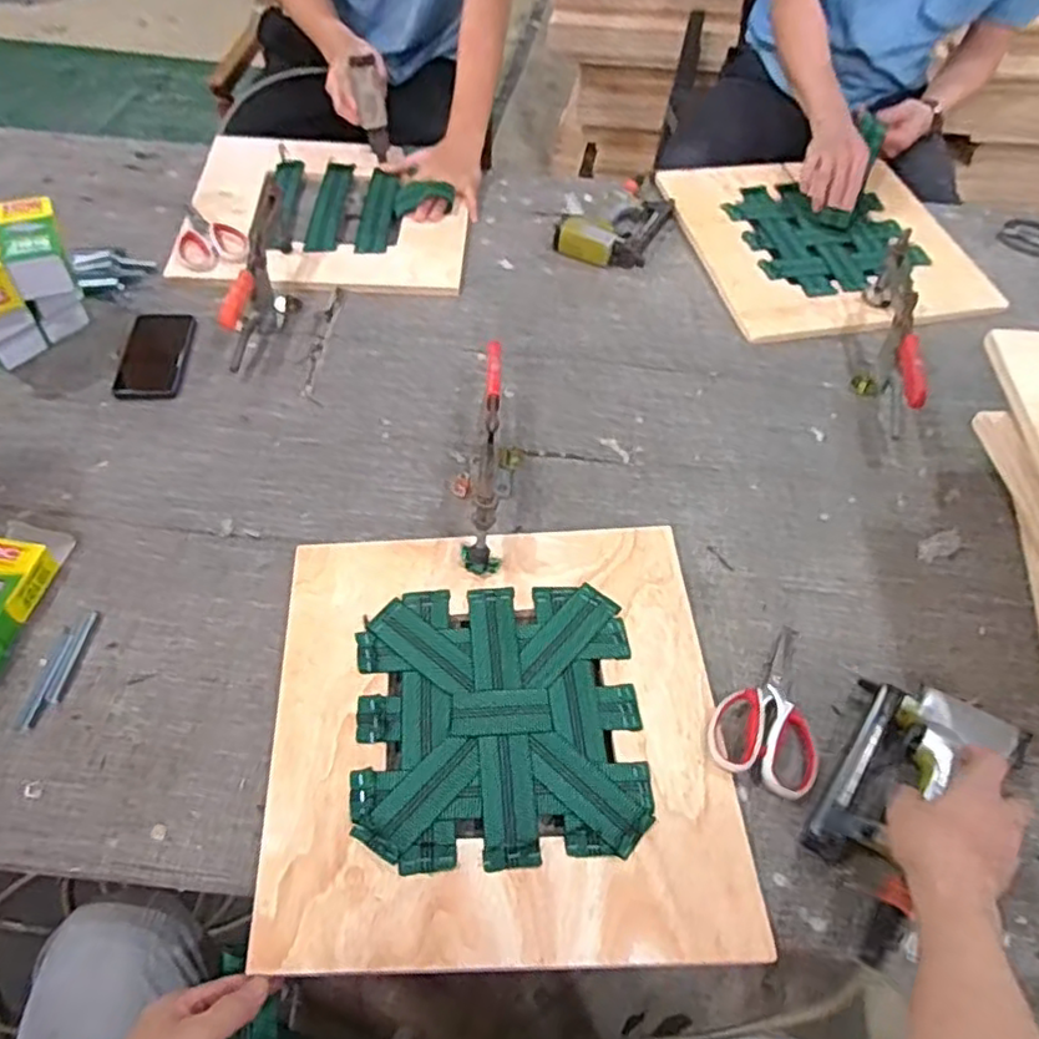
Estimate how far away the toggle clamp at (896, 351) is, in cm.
96.1
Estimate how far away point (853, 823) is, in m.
0.611
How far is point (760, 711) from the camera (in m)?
0.693
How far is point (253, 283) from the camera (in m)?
0.956
